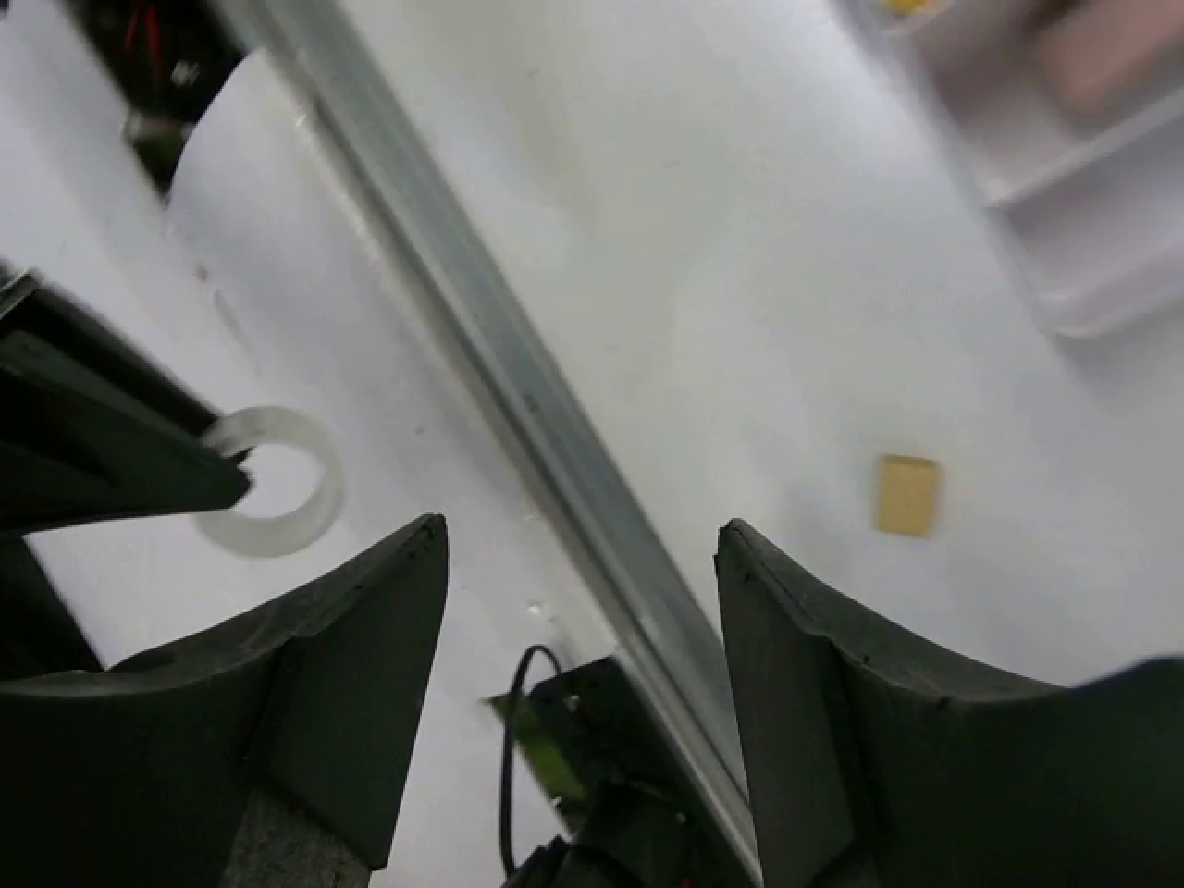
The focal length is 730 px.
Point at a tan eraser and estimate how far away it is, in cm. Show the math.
Pixel: (911, 480)
Opposite edges: (902, 533), (912, 457)
Apparent size = sqrt((912 - 902)**2 + (533 - 457)**2) = 77 px
Real size ~ 3.4 cm
Depth = focal length * real size / apparent size = 730 * 3.4 / 77 = 32.2 cm
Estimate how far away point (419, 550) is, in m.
0.12
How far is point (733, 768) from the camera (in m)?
0.42
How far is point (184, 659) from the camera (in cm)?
7.6
